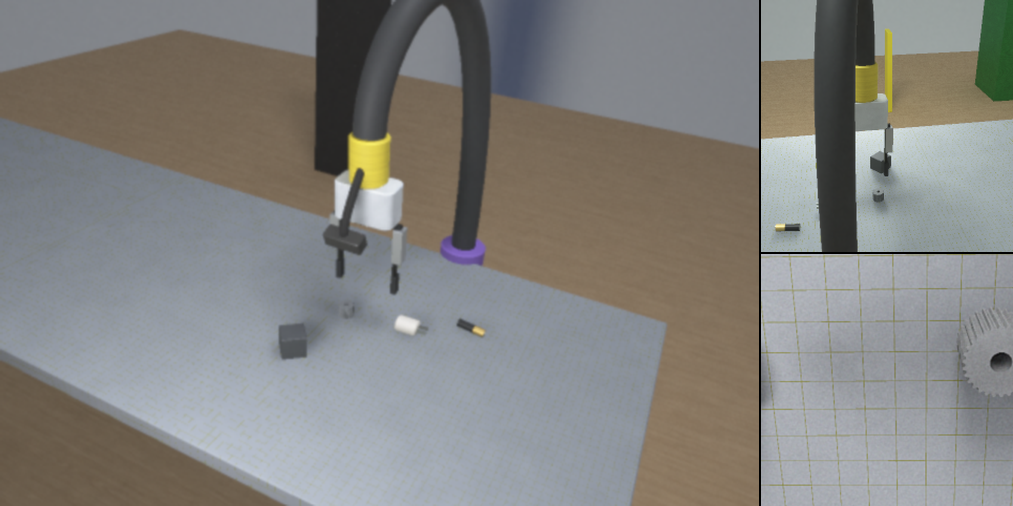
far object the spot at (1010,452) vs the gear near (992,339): The spot at (1010,452).
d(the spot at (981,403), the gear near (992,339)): 1.6 in.
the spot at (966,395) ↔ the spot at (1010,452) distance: 1.3 in.
